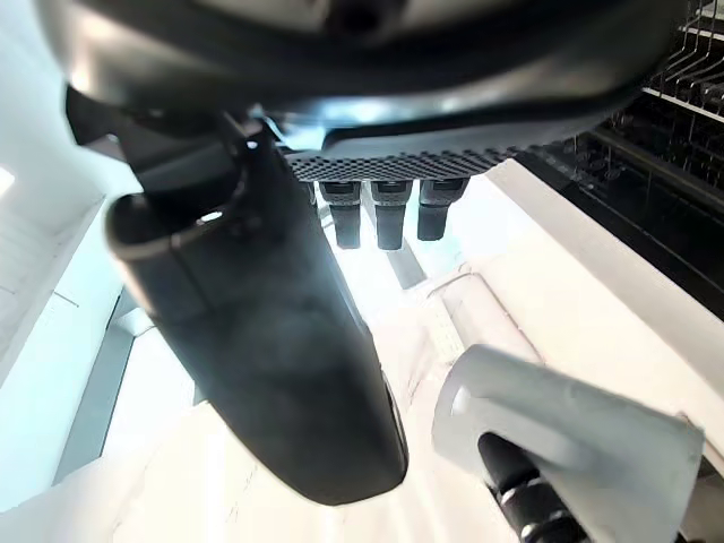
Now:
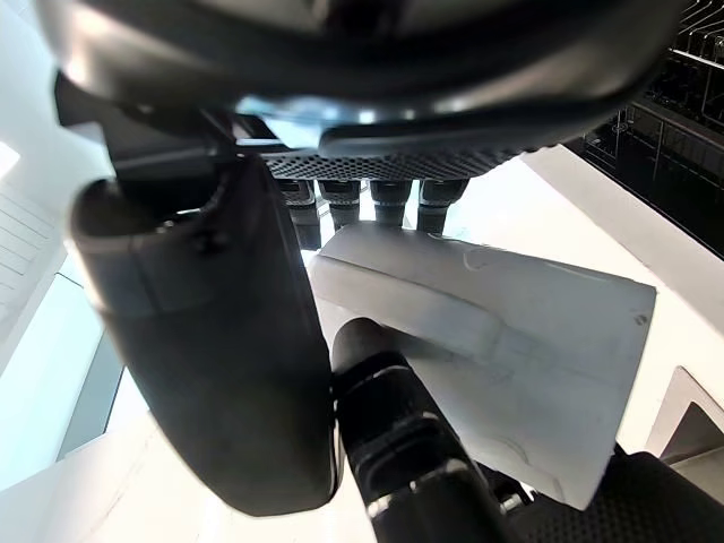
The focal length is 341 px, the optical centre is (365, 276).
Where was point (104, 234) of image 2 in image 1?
on the gripper
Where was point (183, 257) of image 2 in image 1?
on the gripper
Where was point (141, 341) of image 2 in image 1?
on the gripper
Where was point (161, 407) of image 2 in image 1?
on the gripper
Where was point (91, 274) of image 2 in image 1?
on the gripper
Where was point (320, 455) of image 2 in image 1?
on the gripper
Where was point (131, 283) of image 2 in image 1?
on the gripper
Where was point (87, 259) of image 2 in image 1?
on the gripper
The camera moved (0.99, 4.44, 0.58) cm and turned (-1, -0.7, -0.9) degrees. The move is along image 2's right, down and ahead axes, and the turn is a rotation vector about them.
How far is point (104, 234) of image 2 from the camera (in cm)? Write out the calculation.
Match in image 1: it moves with the camera, so can't triangulate
Depth: about 4.1 cm
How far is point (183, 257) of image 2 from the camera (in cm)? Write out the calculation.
Match in image 1: it moves with the camera, so can't triangulate
Depth: about 4.3 cm
